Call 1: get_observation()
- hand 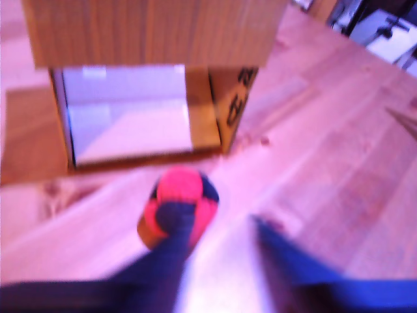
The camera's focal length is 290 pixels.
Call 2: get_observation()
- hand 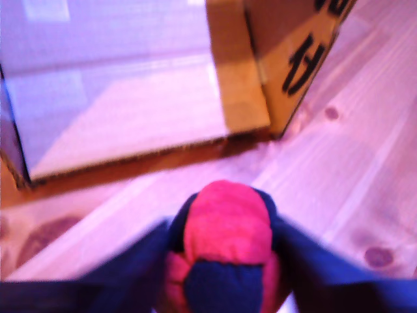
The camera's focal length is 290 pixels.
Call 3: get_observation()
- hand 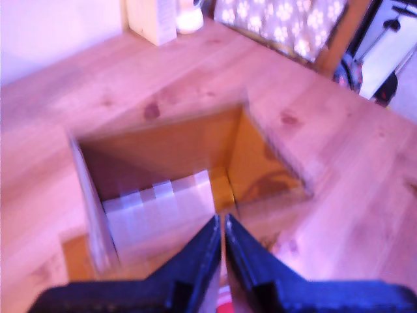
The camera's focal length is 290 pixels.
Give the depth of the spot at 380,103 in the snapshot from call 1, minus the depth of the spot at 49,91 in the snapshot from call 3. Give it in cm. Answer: -6.4
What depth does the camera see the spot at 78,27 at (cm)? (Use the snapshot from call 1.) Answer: 16.3
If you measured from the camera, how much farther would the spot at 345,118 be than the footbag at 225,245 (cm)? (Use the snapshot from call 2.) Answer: 12.1
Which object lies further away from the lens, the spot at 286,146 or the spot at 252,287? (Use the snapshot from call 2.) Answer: spot at 286,146
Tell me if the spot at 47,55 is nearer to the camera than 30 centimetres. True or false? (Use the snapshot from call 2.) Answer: true
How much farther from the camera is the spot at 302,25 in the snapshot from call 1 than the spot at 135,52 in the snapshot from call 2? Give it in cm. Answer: 37.9
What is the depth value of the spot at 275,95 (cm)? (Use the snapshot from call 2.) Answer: 17.6
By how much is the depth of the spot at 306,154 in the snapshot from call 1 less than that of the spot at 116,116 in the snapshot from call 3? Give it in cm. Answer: 14.0
